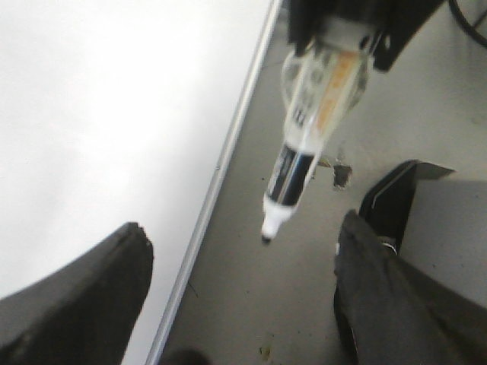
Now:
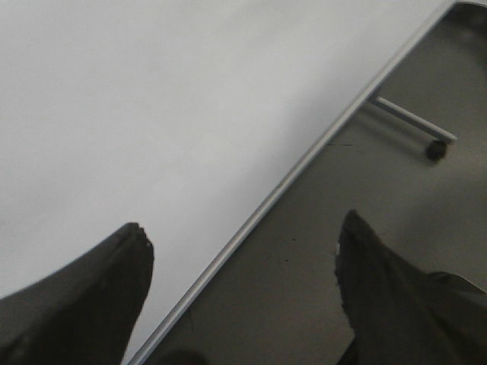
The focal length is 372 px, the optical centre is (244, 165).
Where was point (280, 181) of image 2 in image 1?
[216, 163]
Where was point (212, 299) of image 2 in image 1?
[202, 264]
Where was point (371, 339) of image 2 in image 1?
on the gripper
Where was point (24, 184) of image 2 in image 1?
out of view
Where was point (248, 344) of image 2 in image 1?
[250, 292]
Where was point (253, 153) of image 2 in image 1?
[172, 150]
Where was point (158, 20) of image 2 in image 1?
out of view
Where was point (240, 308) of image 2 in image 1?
[231, 262]
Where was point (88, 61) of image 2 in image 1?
out of view
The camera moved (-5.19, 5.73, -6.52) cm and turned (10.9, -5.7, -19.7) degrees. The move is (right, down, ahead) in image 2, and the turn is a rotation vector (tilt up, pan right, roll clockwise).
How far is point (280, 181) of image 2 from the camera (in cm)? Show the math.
In image 1: (216, 163)
Lens distortion: small
Corrected for the turn = (216, 163) rotated by (-10.9, 5.7, 19.7) degrees = (242, 230)
Disparity in y = 230 - 181 = 49 px
Pixels from centre = 230 - 165 = 65 px
Depth = (focal length * move down - pixels from centre * move ahead) / disparity = (372 * 5.73 - 65 * (-6.52)) / 49 = (2131.56 - (-423.8)) / 49 = 2555.36 / 49 = 52.2 cm
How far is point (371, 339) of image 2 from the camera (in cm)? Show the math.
In image 1: it moves with the camera, so can't triangulate
Depth by eye ~ 9.2 cm
